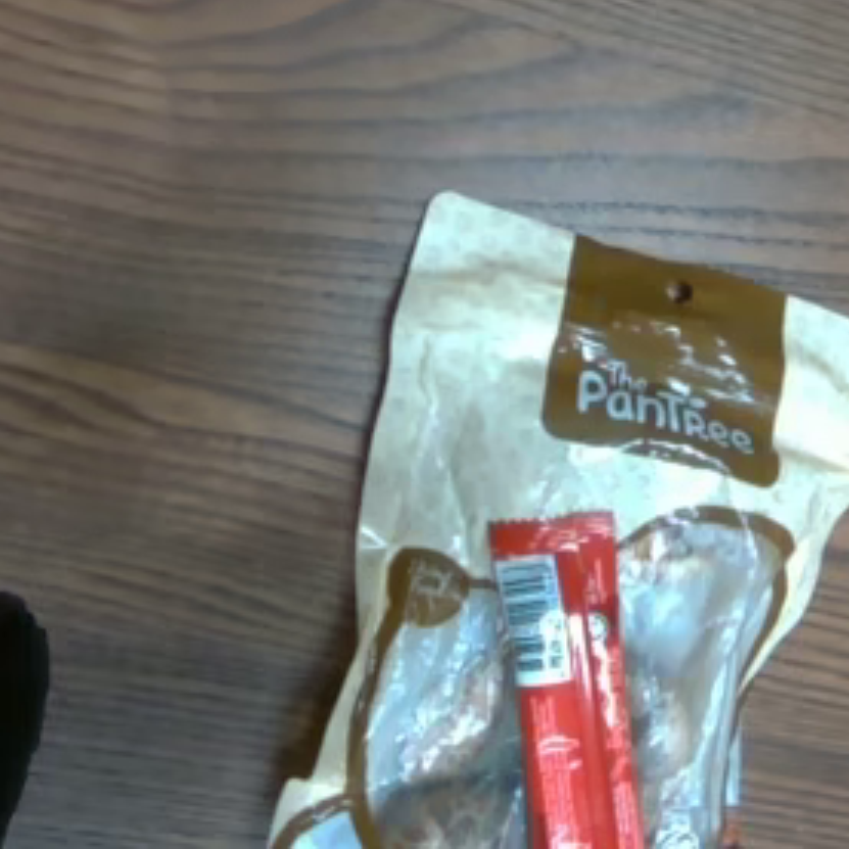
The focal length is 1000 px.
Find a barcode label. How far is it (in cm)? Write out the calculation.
Location: (528, 574)
Edges: (524, 559), (547, 685)
Span in pixels = sqrt((547 - 524)^2 + (685 - 559)^2) = 128 px
Actual span: about 3.3 cm
Depth = focal length * actual span / span in pixels = 1000 * 3.3 / 128 = 25.8 cm
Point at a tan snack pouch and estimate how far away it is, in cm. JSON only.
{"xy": [614, 384], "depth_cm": 27.6}
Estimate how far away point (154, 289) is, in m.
0.272
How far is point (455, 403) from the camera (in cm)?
26.8
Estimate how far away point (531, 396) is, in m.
0.268
